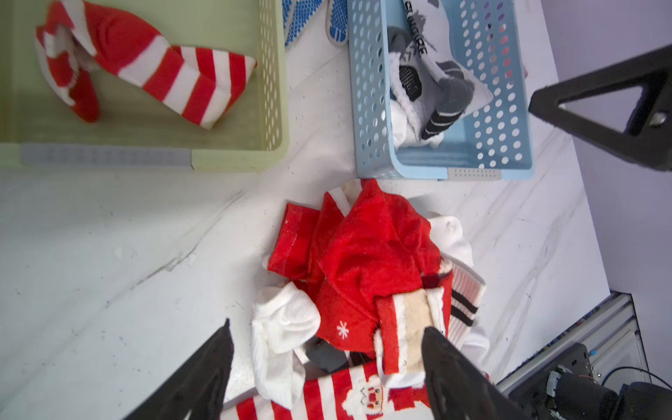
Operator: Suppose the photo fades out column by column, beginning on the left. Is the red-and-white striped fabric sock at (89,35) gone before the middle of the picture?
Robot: yes
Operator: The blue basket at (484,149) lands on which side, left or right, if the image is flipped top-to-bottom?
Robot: right
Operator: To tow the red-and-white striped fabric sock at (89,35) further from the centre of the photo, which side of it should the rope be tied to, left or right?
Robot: left
